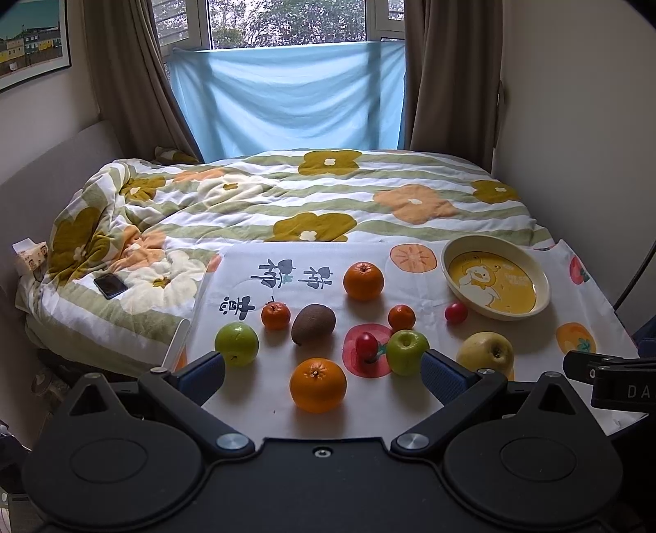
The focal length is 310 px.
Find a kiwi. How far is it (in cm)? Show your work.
Location: (315, 321)
Edge pixels: (291, 331), (334, 313)
Size in the image = sqrt((334 - 291)^2 + (331 - 313)^2) = 47 px
True size: about 6.0 cm
Distance = focal length * true size / size in the image = 310 * 6.0 / 47 = 39.6 cm
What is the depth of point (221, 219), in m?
1.016
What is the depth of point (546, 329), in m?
0.380
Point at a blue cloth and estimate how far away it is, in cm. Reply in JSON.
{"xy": [244, 101], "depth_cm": 144.9}
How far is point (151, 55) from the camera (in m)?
1.073
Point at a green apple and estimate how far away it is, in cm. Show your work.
Location: (406, 347)
Edge pixels: (396, 373), (414, 331)
Size in the image = sqrt((414 - 396)^2 + (373 - 331)^2) = 46 px
True size: about 5.3 cm
Distance = focal length * true size / size in the image = 310 * 5.3 / 46 = 35.7 cm
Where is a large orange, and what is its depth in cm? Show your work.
Location: (317, 383)
Edge pixels: (289, 385), (346, 385)
Size in the image = 346 - 289 = 57 px
True size: about 6.0 cm
Distance = focal length * true size / size in the image = 310 * 6.0 / 57 = 32.6 cm
